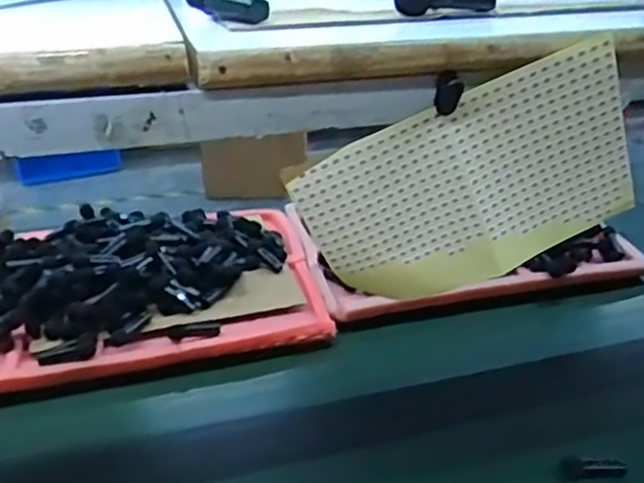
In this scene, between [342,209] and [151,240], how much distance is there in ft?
1.965

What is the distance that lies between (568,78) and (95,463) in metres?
0.747

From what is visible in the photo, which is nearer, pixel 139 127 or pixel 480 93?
pixel 139 127

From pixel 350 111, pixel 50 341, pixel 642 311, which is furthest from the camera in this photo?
pixel 642 311

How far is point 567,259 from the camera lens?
0.980m

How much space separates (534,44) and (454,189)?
9.2 cm

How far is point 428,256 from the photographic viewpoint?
0.425m

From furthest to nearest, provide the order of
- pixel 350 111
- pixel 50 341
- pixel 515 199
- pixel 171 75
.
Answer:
pixel 50 341
pixel 515 199
pixel 350 111
pixel 171 75

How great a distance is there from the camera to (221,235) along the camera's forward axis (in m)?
1.014

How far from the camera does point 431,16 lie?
41.8 centimetres

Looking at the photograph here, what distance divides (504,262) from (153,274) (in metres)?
0.577

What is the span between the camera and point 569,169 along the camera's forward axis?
40.9cm

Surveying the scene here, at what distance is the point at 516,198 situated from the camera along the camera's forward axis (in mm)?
412

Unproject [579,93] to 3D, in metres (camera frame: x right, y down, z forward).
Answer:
(0.147, -0.084, 0.380)

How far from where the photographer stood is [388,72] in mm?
358

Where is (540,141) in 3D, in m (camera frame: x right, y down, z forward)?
(0.130, -0.059, 0.397)

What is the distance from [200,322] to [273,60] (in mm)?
576

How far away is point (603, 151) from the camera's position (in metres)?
0.404

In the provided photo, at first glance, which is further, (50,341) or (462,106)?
(50,341)

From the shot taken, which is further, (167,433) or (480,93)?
(167,433)

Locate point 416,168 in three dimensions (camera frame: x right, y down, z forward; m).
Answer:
(0.056, -0.043, 0.395)

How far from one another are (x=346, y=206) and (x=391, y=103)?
0.066m

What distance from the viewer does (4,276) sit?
0.914 meters
